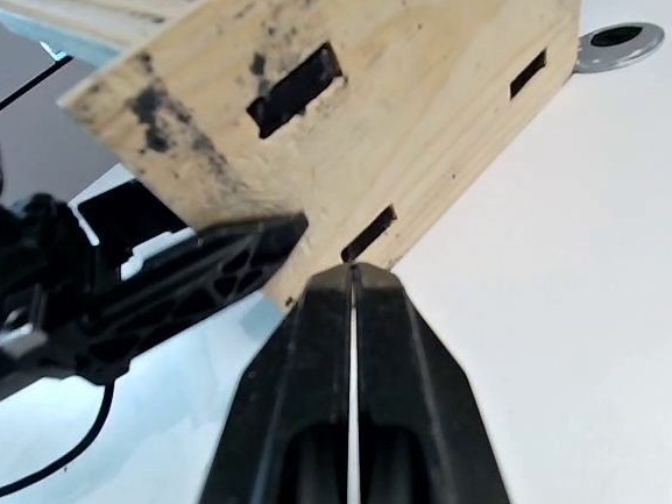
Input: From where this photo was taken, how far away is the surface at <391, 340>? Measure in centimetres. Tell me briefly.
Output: In camera coordinates, the surface at <391, 340> has a depth of 6.4 cm.
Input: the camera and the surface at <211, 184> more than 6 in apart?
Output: no
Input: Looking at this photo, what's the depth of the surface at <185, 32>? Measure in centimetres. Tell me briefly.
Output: Relative to the camera, the surface at <185, 32> sits at a depth of 9.8 cm.
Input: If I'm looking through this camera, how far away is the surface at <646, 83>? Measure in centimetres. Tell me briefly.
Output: The surface at <646, 83> sits 20.0 cm from the camera.
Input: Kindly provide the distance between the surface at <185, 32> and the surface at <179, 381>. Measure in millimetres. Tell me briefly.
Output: The Euclidean distance from the surface at <185, 32> to the surface at <179, 381> measures 188 mm.
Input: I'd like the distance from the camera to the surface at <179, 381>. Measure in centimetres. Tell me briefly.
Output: The surface at <179, 381> lies at roughly 21.3 cm from the camera.
